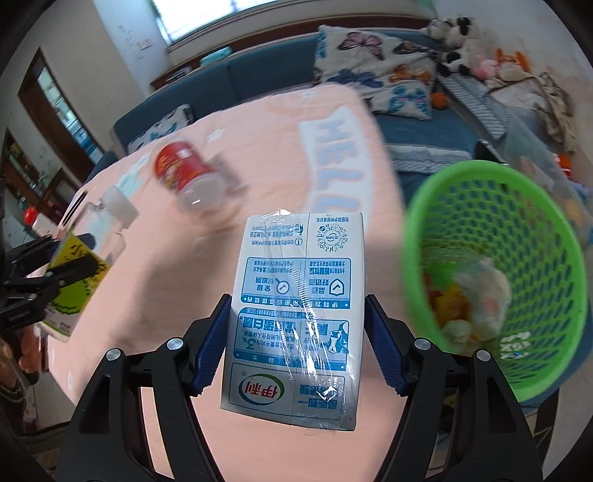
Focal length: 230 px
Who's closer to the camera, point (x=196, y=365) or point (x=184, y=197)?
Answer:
point (x=196, y=365)
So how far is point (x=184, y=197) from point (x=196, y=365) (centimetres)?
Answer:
21.5
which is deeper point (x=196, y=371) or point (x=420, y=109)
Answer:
point (x=420, y=109)
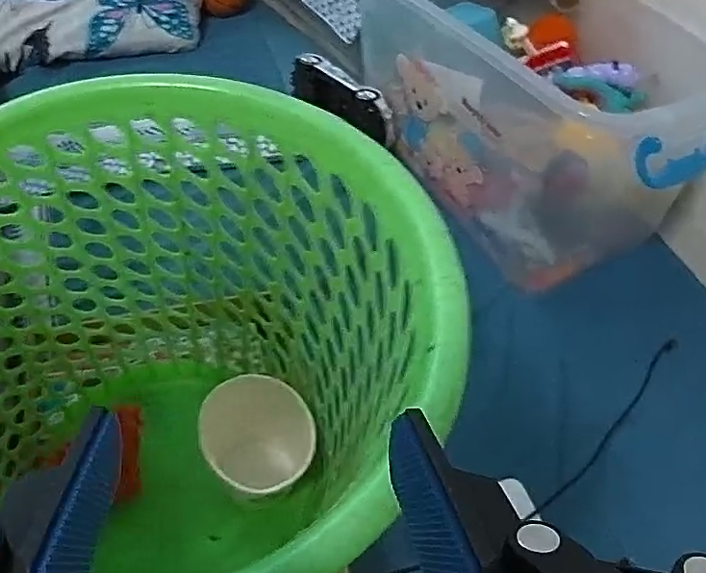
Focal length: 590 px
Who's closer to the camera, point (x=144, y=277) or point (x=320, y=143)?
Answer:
point (x=320, y=143)
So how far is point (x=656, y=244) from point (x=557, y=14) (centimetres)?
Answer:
32.2
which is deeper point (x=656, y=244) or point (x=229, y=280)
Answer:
point (x=656, y=244)
